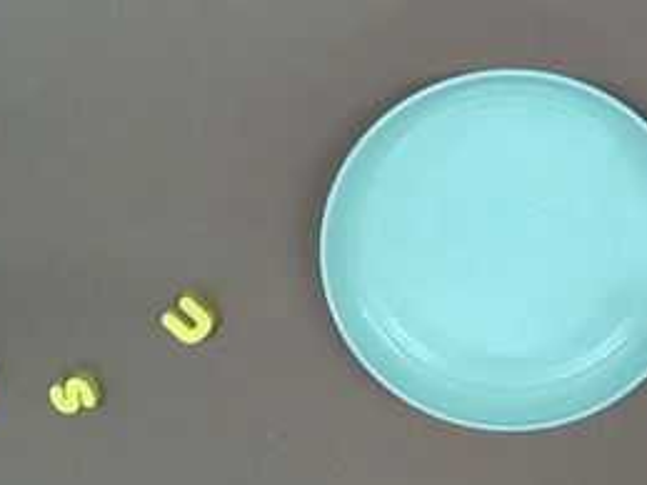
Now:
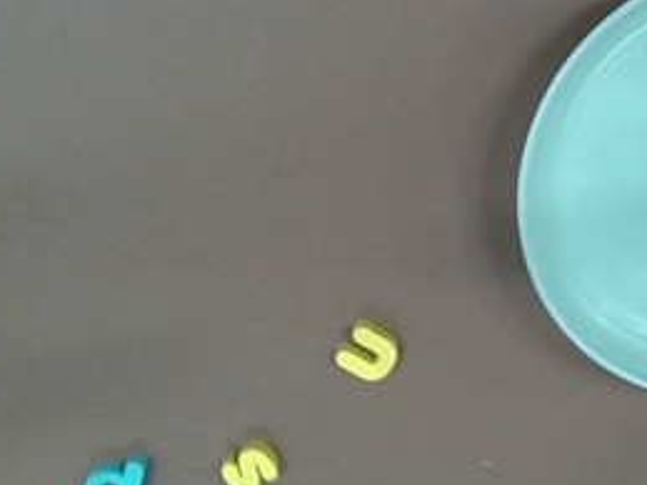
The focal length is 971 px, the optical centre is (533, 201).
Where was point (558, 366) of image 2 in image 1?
[343, 368]
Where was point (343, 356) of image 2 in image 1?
[168, 317]
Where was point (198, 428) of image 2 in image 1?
[38, 351]
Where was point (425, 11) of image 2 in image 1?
[286, 58]
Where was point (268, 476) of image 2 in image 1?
[87, 403]
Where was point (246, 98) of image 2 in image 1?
[132, 94]
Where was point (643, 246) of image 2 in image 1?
[427, 284]
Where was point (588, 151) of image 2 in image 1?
[394, 196]
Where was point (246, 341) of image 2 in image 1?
[93, 287]
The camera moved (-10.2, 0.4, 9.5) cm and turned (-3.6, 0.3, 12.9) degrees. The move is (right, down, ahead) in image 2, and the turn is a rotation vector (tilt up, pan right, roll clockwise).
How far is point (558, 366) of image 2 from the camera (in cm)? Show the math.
Same point in image 1: (343, 368)
Lens distortion: small
Without the rotation = (343, 368) rotated by (3.6, -0.3, -12.9) degrees = (375, 345)
Parallax in x = 375 − 558 = -183 px
Pixels from centre = 375 − 533 = -158 px
Depth = (focal length × move right − pixels from centre × move ahead) ÷ parallax = (971 × (-10.2) − (-158) × 9.5) ÷ (-183) = (-9904.2 − (-1501)) ÷ (-183) = -8403.2 ÷ (-183) = 45.9 cm
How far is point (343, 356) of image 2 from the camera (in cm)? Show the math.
Same point in image 1: (168, 317)
Lens distortion: small
Without the rotation = (168, 317) rotated by (3.6, -0.3, -12.9) degrees = (193, 335)
Parallax in x = 193 − 343 = -150 px
Pixels from centre = 193 − 533 = -340 px
Depth = (focal length × move right − pixels from centre × move ahead) ÷ parallax = (971 × (-10.2) − (-340) × 9.5) ÷ (-150) = (-9904.2 − (-3230)) ÷ (-150) = -6674.2 ÷ (-150) = 44.5 cm
